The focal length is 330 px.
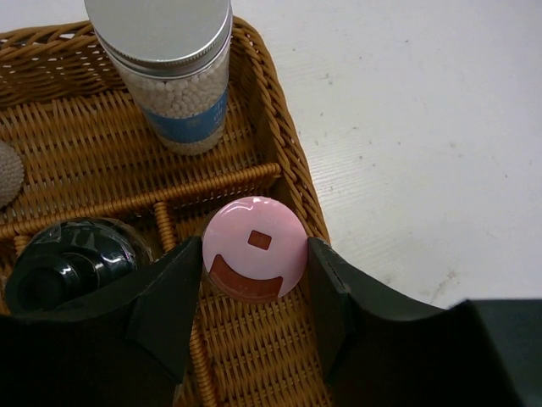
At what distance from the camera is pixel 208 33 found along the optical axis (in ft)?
0.439

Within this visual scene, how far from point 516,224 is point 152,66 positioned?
1.214ft

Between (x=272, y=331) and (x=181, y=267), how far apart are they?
0.179 m

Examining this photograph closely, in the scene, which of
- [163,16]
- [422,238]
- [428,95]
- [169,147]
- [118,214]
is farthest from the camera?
[428,95]

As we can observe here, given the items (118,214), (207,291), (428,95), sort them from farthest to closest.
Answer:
(428,95)
(118,214)
(207,291)

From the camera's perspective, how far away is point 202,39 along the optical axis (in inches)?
5.25

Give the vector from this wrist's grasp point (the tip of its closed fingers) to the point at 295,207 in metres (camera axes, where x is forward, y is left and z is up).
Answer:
(0.082, -0.027, 0.017)

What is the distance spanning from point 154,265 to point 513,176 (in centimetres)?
38.6

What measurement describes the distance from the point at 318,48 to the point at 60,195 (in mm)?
269

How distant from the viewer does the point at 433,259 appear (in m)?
0.310

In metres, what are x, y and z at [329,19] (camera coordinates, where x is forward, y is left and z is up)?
(0.335, -0.066, 0.194)

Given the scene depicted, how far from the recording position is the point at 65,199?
25.4 cm

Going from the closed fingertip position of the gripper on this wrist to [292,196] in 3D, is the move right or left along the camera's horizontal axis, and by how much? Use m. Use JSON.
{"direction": "right", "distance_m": 0.024}

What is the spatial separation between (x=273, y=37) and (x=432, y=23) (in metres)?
0.185

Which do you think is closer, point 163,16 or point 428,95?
point 163,16

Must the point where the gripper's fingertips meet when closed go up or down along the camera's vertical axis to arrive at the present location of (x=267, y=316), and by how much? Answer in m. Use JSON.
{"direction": "down", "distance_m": 0.070}

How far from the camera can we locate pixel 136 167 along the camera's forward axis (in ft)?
0.879

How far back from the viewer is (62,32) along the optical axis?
0.729 ft

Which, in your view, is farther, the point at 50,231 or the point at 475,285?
the point at 475,285

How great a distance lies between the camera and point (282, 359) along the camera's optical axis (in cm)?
26.0

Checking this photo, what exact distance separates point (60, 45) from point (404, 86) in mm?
306

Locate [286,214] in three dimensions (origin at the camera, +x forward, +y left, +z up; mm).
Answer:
(143, -9, -3)

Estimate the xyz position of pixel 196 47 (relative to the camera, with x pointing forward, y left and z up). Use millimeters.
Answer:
(133, 27, 65)

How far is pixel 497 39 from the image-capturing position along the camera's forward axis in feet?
1.226

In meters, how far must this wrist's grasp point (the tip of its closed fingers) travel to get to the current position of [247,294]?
0.022

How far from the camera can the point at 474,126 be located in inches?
13.63

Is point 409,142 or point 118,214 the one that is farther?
point 409,142
